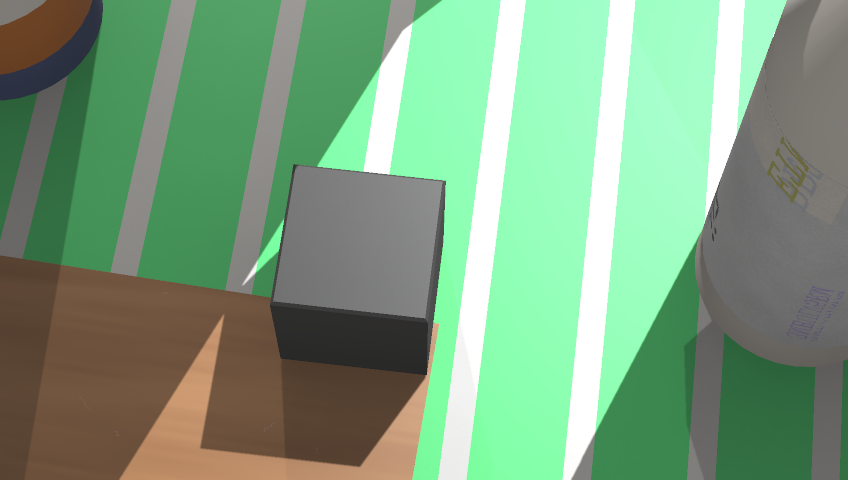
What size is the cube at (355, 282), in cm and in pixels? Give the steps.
True size ≈ 5.5 cm
Edges: (346, 365), (368, 172)
Size in the image = √((368 - 346)² + (365 - 172)²) = 194 px
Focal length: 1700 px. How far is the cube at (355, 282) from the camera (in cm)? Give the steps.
Distance = focal length × true size / size in the image = 1700 × 5.5 / 194 = 48.2 cm
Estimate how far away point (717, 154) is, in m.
0.505
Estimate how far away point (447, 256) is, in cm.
49.1
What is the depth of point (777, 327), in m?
0.458
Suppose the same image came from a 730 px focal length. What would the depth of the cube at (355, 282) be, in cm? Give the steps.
Distance = focal length × true size / size in the image = 730 × 5.5 / 194 = 20.7 cm
